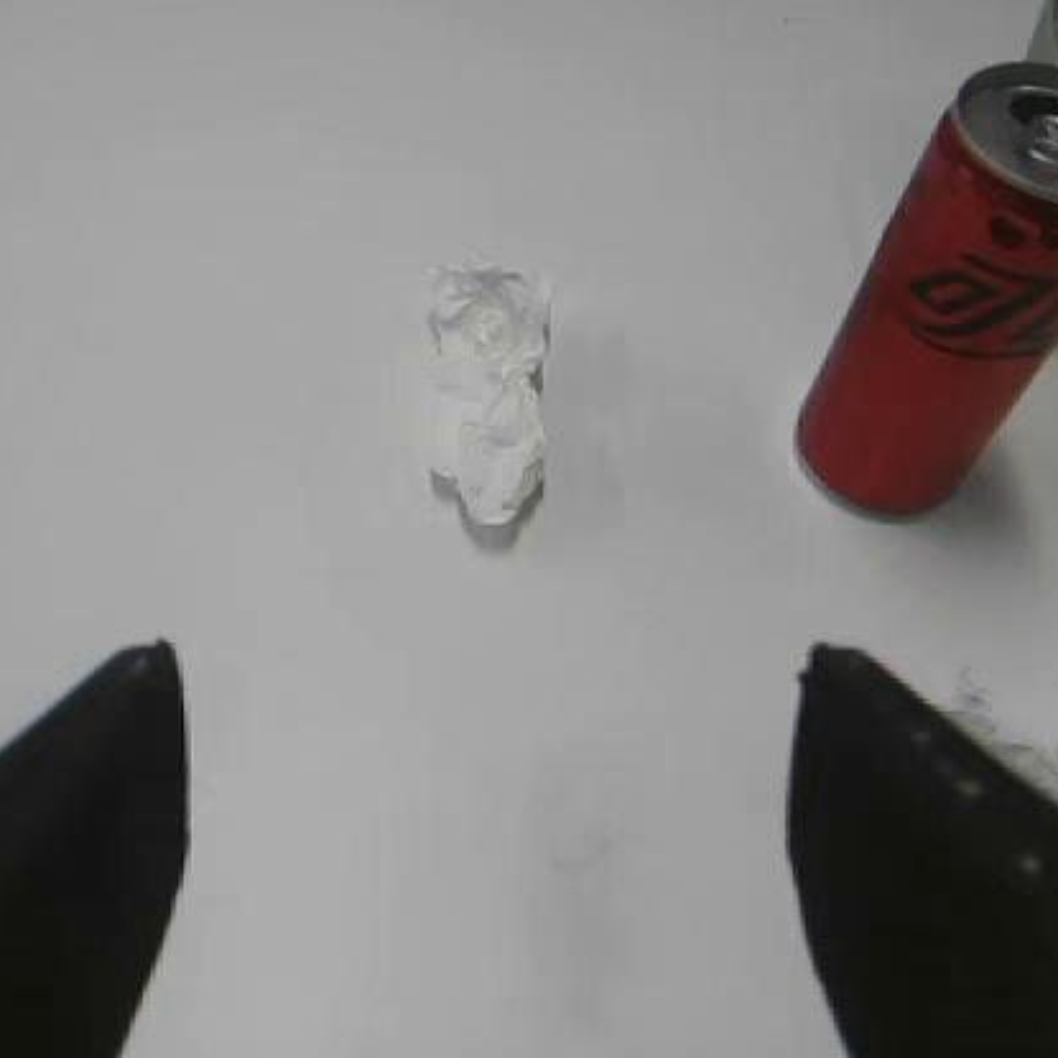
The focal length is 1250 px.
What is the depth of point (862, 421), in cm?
38.1
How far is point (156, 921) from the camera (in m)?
0.110
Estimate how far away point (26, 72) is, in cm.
52.2
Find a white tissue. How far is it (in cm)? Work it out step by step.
Pixel: (488, 312)
Endpoints: (437, 395), (539, 395)
Size in pixels = 539 − 437 = 102 px
Physical size ≈ 3.3 cm
Depth = focal length × physical size / size in pixels = 1250 × 3.3 / 102 = 40.4 cm
